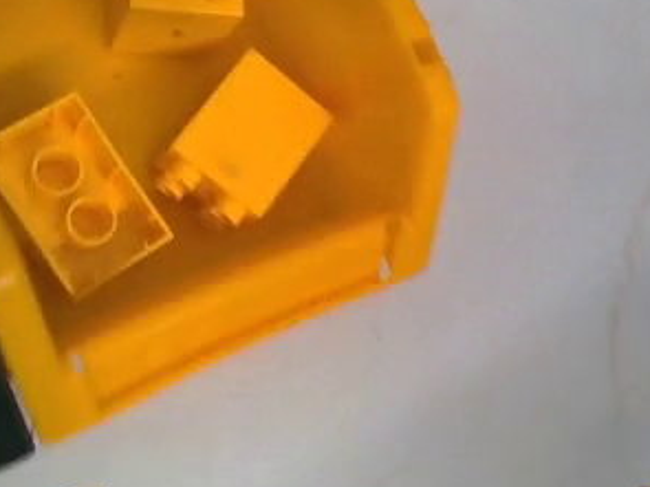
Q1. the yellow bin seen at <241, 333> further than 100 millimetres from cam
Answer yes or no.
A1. Yes

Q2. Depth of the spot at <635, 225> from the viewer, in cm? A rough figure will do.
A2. 33 centimetres

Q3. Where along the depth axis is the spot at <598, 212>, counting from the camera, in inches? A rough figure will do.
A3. 13 inches

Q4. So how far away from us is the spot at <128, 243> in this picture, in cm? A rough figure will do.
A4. 24 centimetres

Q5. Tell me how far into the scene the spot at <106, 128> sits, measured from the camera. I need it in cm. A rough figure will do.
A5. 26 centimetres

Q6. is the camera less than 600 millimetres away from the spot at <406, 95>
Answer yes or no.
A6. Yes

